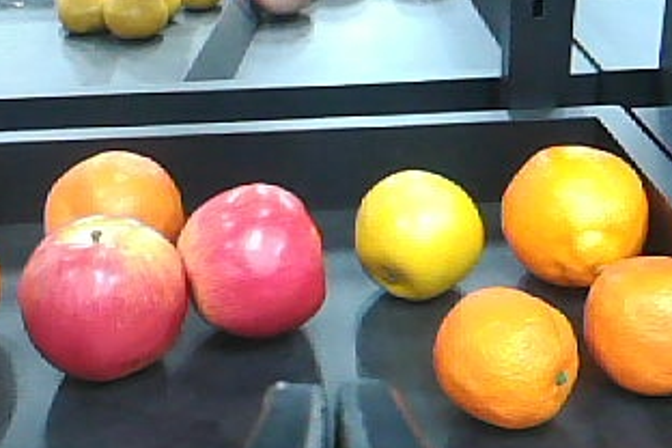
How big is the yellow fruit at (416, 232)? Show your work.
Actual span ≈ 8.2 cm
Endpoints: (372, 277), (462, 187)
Span in the image = √((462 - 372)² + (277 - 187)²) = 127 px
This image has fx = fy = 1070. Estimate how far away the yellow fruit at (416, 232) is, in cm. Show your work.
Depth = focal length × actual span / span in the image = 1070 × 8.2 / 127 = 69.1 cm
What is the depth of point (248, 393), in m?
0.61
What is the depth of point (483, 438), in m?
0.57
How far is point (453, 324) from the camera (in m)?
0.57
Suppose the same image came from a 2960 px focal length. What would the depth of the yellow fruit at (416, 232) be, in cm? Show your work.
Depth = focal length × actual span / span in the image = 2960 × 8.2 / 127 = 191.1 cm
